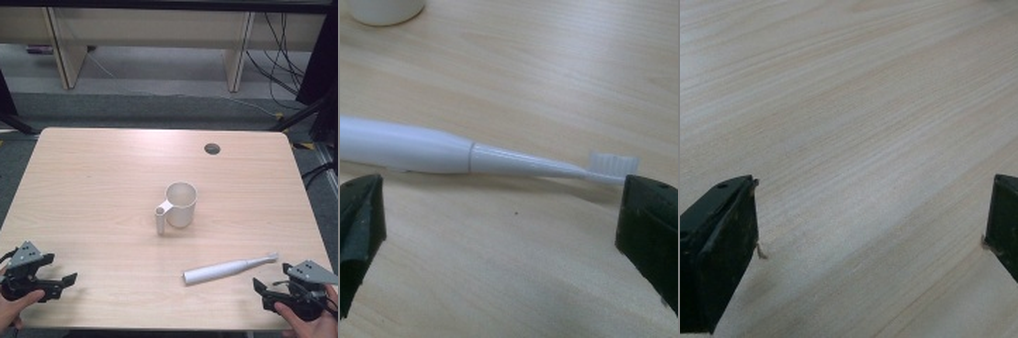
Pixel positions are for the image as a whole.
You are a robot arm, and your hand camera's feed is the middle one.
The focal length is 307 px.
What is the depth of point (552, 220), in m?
0.154
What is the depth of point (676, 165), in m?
0.170
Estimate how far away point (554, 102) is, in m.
0.202
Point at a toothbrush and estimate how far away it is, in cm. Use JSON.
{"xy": [385, 141], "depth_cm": 16.6}
